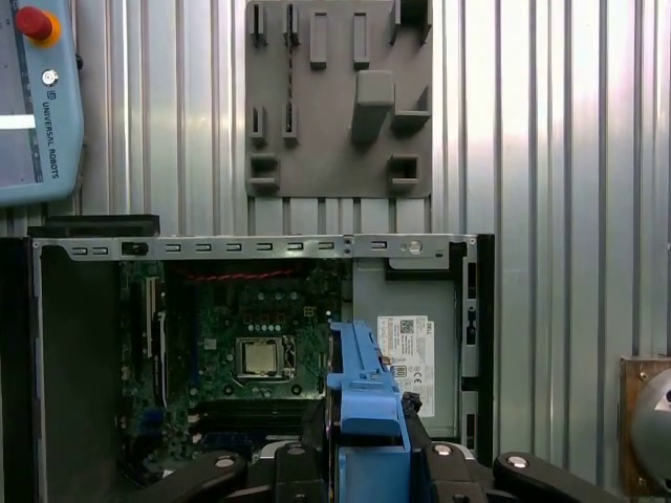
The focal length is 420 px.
[request] the depth at the teach pendant at (37, 104)? (Unit: mm) Digits only.
[reply] 426
[request] What depth does the camera see the point at (229, 221) at? (Unit: mm) Digits only.
[reply] 464
[request] Please report the distance between the lens and the point at (382, 106). (Unit: mm) Digits only.
[reply] 323
[request] How far away from the viewer does the point at (172, 399) sit? (Unit: mm) Digits only.
[reply] 402
[request] How far away from the viewer does the point at (426, 391) sit? (Unit: mm) Digits only.
[reply] 312
[request] what's the gap in depth from the point at (266, 265) to the point at (590, 197)
(Unit: mm) Digits only.
[reply] 155
[request] From where this photo was taken, how far away is the point at (263, 419)? (Unit: mm) Digits only.
[reply] 450
[request] What's the spatial distance between the teach pendant at (37, 104) and the point at (263, 419)? (Unit: mm) Digits only.
[reply] 409
